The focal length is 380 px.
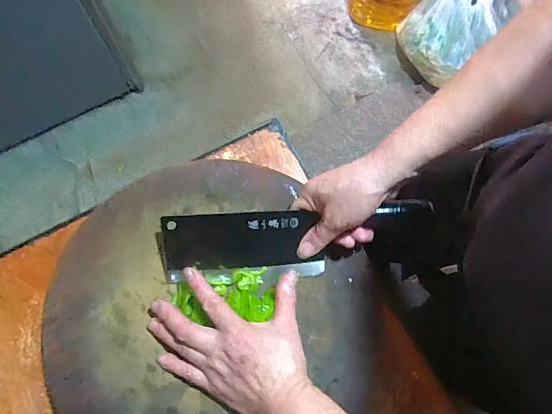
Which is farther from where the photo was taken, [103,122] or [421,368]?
[103,122]

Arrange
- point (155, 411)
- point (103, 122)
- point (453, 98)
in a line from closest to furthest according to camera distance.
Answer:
point (453, 98) → point (155, 411) → point (103, 122)

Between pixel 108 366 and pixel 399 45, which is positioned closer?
pixel 108 366

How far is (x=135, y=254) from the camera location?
432mm

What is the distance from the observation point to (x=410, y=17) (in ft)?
4.801

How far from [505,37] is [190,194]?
0.345 meters

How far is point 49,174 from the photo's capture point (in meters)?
1.312

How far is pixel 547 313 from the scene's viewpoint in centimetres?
26.6

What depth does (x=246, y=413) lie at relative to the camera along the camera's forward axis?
1.220ft

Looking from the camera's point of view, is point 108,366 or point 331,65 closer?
point 108,366

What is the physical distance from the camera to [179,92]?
54.06 inches

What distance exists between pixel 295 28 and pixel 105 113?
819 mm

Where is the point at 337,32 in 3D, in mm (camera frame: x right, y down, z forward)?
(248, -707, 1537)

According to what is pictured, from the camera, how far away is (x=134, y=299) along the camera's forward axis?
1.370ft

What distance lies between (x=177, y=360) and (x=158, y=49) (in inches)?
54.59

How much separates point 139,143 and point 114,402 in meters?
1.104

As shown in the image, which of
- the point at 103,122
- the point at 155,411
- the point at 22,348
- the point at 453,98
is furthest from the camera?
the point at 103,122

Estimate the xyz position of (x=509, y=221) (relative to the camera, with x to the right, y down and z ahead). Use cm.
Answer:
(21.5, 1.3, 34.9)

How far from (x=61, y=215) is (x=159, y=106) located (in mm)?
505

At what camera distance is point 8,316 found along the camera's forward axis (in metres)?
0.448

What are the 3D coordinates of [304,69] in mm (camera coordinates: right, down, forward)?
(113, -543, 1491)

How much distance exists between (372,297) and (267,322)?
13.0 cm

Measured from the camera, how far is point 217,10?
5.125ft
